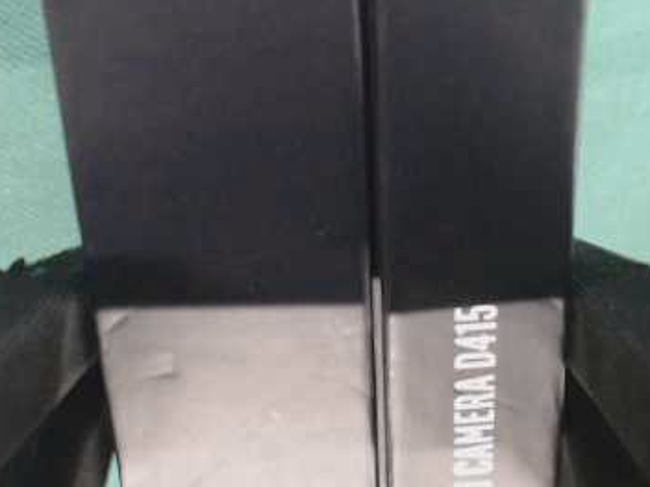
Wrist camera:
3D distance between the spot at <452, 439> and the spot at <117, 345>: 4.3 centimetres
estimated depth of the box at <310, 147>: 13.3 centimetres
the spot at <197, 47> distance from lens: 12.8 centimetres
